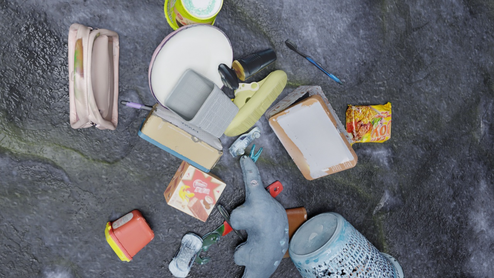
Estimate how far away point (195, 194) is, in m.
0.73
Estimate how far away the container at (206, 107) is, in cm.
71.0
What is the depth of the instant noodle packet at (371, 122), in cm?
91.3
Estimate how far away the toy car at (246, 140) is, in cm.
81.3
